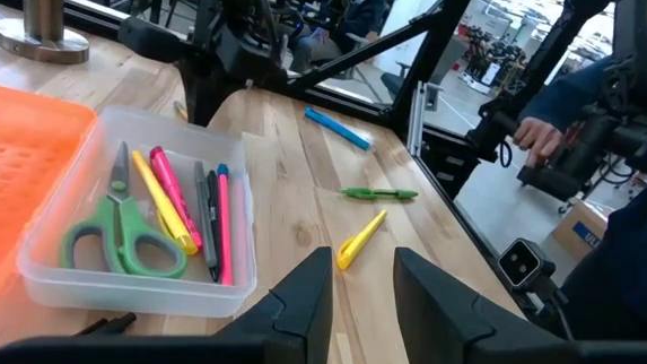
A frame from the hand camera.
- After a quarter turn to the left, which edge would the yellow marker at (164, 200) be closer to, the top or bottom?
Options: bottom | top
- bottom
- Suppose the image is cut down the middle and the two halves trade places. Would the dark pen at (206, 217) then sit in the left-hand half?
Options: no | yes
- no
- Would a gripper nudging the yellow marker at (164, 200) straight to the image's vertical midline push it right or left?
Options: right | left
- right
